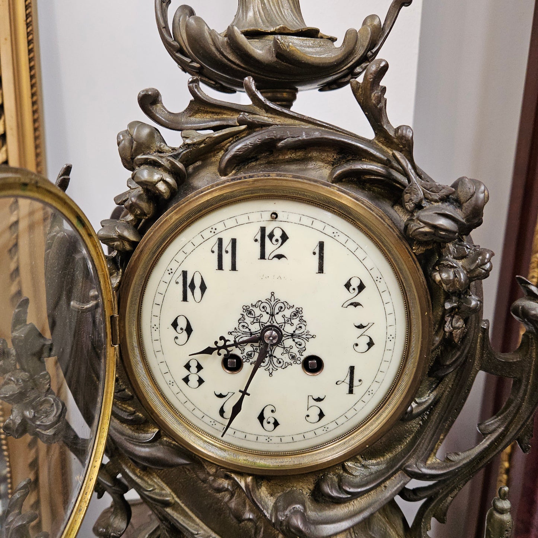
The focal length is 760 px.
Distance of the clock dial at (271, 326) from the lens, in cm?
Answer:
I'd estimate 27.2 cm.
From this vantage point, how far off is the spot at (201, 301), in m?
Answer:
Roughly 0.272 m.
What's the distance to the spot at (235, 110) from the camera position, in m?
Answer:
0.278 m from the camera.
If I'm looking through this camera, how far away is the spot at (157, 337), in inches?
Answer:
Its depth is about 10.8 in.
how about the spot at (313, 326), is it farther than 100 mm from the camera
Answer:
Yep
